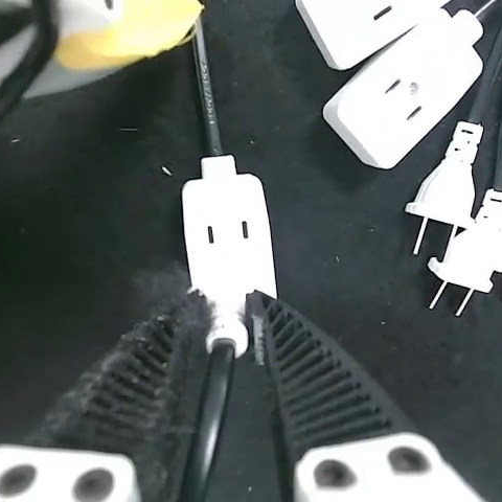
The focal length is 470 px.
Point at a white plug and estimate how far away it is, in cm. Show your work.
Pixel: (401, 94)
Opposite edges: (382, 52), (444, 115)
Span in the image = sqrt((444 - 382)^2 + (115 - 52)^2) = 88 px
Actual span ≈ 3.0 cm
Depth = focal length * actual span / span in the image = 470 * 3.0 / 88 = 16.0 cm
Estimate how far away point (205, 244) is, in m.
0.16
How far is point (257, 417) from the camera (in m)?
0.20
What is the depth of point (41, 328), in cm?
17.8
